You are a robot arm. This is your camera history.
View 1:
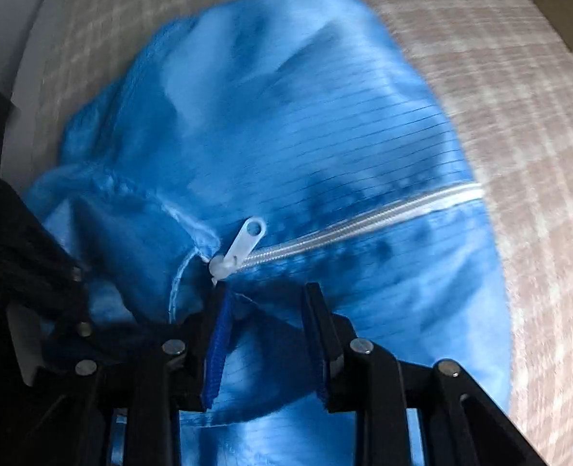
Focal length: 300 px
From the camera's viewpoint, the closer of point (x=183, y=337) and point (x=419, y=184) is point (x=183, y=337).
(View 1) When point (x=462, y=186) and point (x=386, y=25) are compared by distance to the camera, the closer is point (x=462, y=186).
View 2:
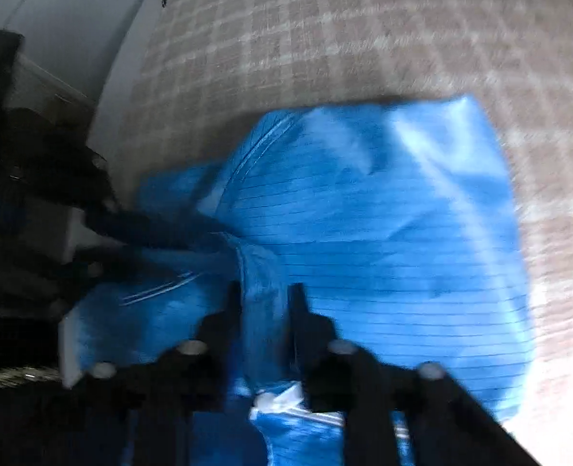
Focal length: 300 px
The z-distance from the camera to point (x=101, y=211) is 5.4 inches.
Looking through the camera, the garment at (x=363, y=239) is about 5.3 inches away.
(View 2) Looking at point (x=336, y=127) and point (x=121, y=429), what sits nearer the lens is point (x=121, y=429).
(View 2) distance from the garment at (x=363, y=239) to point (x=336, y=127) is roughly 2.2 inches
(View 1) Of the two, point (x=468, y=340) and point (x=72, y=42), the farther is point (x=72, y=42).
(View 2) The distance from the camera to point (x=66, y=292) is 4.8 inches.
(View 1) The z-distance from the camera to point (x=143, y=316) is 4.6 inches.
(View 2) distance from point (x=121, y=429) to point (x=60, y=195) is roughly 4.4 inches
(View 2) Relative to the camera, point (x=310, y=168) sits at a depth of 5.7 inches.
